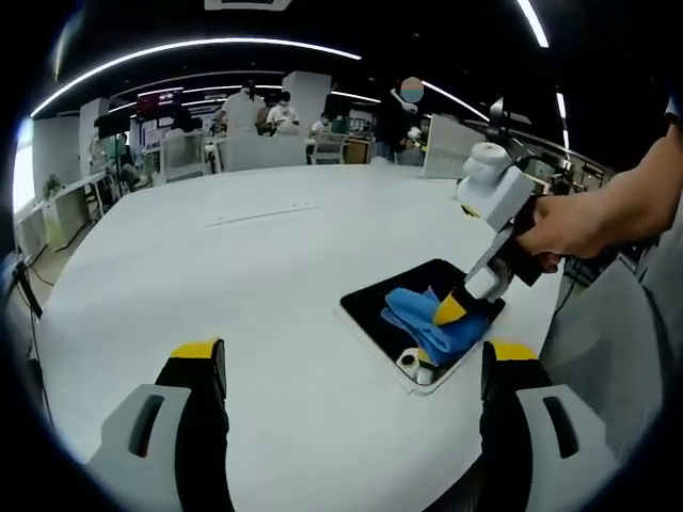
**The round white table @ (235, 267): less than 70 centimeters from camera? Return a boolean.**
true

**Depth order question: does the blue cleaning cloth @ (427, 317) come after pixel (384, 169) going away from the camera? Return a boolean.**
false

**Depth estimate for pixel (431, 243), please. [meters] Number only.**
0.478

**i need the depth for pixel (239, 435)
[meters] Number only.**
0.134

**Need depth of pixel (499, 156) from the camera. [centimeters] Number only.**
15.7

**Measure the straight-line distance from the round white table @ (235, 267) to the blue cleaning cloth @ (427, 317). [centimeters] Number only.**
30.7

